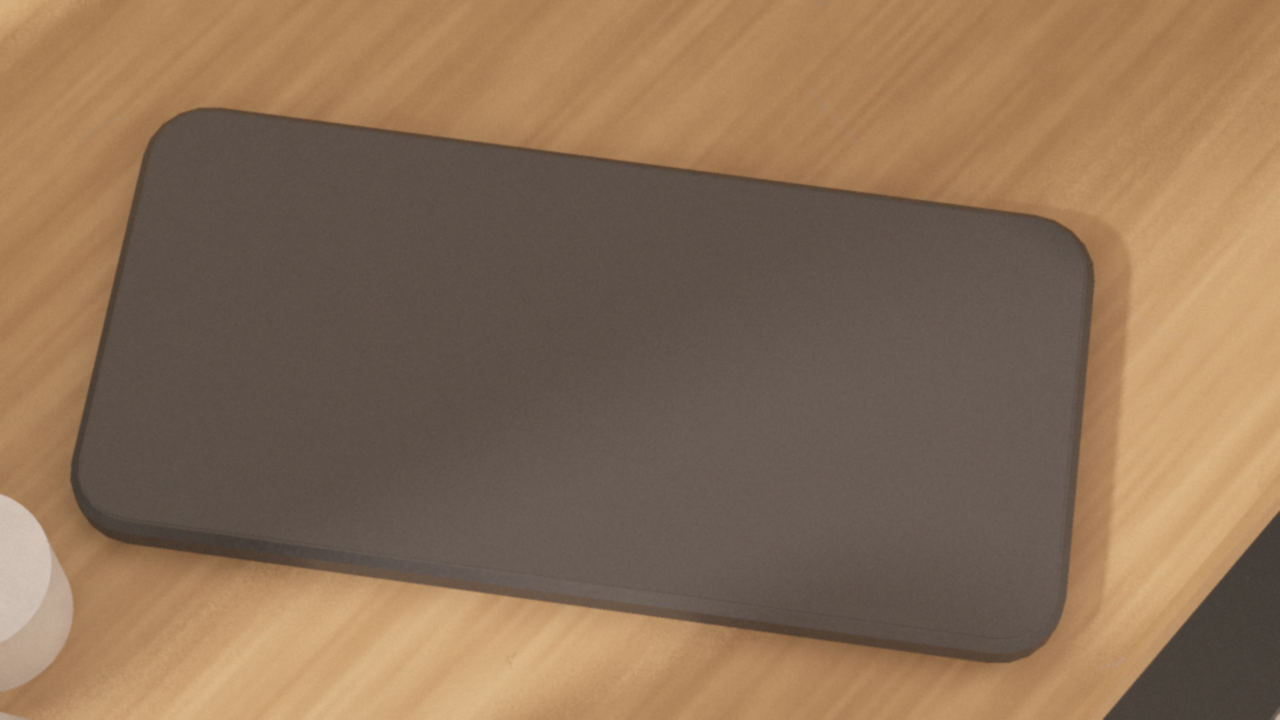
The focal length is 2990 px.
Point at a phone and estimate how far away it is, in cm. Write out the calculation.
Pixel: (593, 384)
Edges: (106, 313), (1079, 448)
Span in pixels = √((1079 - 106)² + (448 - 313)²) = 982 px
Real span ≈ 16.1 cm
Depth = focal length · real span / span in pixels = 2990 · 16.1 / 982 = 49.0 cm
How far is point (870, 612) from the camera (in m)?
0.472
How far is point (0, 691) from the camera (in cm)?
47.4
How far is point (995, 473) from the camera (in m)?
0.482
